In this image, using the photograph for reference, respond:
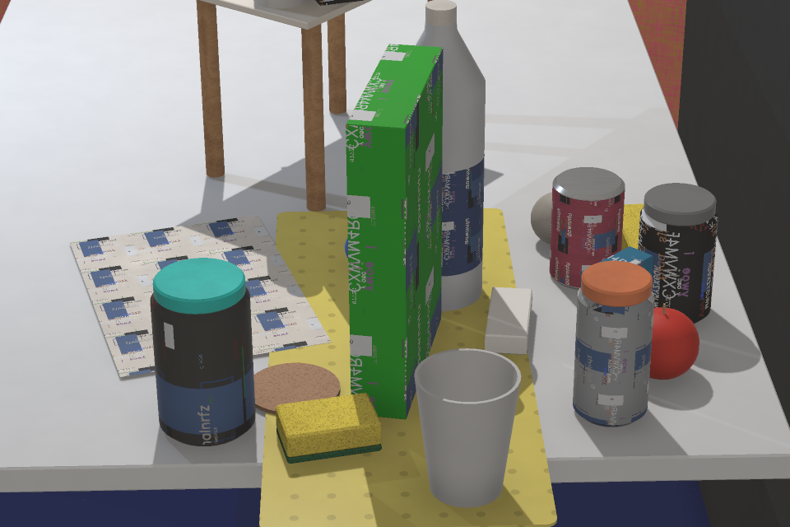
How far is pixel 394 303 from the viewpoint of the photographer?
1695 mm

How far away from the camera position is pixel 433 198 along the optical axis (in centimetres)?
179.8

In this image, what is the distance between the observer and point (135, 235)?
6.831ft

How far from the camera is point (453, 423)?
1.577 metres

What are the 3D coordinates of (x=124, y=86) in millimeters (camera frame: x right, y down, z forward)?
(-350, -228, 2465)

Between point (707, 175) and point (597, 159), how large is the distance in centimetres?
94.7

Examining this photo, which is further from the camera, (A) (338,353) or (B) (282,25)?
(B) (282,25)

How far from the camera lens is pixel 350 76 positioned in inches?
98.13

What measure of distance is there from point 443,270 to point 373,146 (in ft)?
1.011

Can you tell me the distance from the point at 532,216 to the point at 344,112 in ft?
1.367

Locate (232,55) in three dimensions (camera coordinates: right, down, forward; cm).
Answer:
(-21.8, -27.9, 255.9)

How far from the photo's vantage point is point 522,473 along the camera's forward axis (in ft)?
5.485

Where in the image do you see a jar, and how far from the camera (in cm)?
[680, 246], 185.7 cm

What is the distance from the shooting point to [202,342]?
5.451 ft

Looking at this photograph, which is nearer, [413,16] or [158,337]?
[158,337]

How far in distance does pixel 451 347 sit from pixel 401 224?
245 mm

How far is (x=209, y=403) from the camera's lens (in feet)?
5.548

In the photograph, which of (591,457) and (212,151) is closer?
(591,457)
